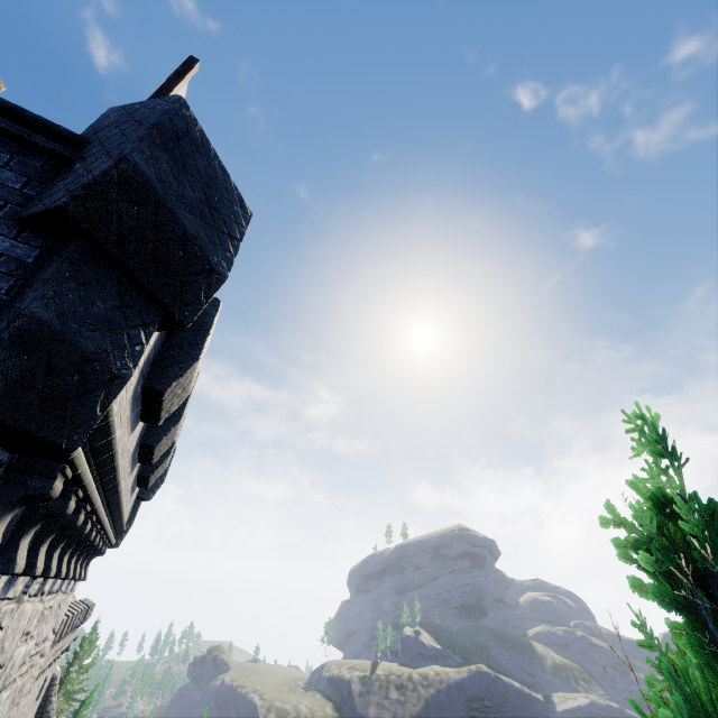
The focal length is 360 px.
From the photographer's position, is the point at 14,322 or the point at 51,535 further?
the point at 51,535

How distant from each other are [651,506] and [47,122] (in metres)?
5.68

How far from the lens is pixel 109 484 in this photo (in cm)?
512

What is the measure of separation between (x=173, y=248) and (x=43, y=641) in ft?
29.8

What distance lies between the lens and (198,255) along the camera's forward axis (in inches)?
137

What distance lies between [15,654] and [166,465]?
4.48 meters

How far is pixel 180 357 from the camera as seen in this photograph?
5059 millimetres

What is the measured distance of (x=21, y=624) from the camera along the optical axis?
202 inches

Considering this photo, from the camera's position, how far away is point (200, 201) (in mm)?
3529

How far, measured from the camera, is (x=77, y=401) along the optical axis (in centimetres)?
264

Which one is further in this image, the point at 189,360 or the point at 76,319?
the point at 189,360

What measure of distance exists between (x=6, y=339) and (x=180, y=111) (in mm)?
2544

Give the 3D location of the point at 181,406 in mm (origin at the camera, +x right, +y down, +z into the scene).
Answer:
(-3572, 958, 7211)

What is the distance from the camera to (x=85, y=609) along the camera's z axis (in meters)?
34.4

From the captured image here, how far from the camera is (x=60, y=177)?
2910mm

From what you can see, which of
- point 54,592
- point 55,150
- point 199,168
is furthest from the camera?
point 54,592

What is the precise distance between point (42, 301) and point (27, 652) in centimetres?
752

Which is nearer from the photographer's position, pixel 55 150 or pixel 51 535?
pixel 55 150

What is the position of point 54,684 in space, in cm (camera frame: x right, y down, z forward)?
(-3097, 3314, 3650)

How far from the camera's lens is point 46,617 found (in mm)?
6688

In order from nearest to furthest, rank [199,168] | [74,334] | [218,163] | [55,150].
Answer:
[74,334], [55,150], [199,168], [218,163]

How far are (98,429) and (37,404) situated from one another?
1.00 metres

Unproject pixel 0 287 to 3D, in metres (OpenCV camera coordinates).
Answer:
(-2.41, -0.48, 2.42)
